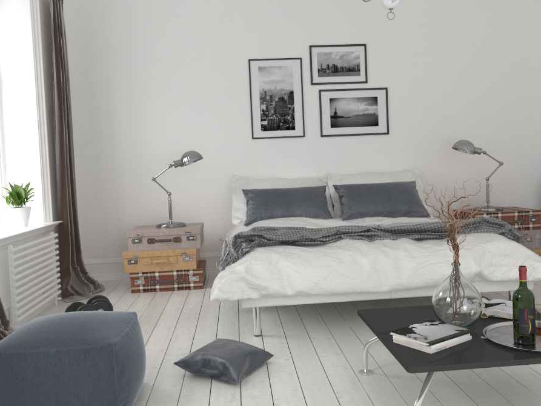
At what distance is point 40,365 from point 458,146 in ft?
13.7

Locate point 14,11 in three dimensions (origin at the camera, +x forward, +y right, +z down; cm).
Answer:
(448, -213, -160)

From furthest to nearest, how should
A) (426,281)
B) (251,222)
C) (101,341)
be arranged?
(251,222) → (426,281) → (101,341)

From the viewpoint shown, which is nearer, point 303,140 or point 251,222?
point 251,222

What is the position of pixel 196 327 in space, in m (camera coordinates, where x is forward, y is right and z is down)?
(3.66, -0.50, 0.84)

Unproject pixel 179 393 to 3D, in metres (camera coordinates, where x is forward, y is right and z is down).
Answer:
(2.58, -0.43, 0.90)

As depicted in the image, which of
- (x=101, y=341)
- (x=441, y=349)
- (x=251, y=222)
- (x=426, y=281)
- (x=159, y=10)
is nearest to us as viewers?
(x=441, y=349)

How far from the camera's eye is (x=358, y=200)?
4960 mm

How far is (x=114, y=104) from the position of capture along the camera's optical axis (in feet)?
17.7

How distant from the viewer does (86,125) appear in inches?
212

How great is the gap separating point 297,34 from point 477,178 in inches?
95.6

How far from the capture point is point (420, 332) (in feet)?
7.18

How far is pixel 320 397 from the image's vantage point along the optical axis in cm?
245

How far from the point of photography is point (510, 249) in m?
3.41

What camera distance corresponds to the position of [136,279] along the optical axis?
4804 millimetres

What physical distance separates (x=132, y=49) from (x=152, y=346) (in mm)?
3243

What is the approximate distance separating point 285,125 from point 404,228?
2155mm

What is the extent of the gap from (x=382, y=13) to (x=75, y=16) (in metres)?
3.10

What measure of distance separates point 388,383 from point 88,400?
136 cm

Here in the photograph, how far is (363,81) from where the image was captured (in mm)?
5532

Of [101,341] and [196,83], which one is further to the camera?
[196,83]

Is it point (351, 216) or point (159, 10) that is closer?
point (351, 216)

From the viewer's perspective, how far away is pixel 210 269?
18.2 feet
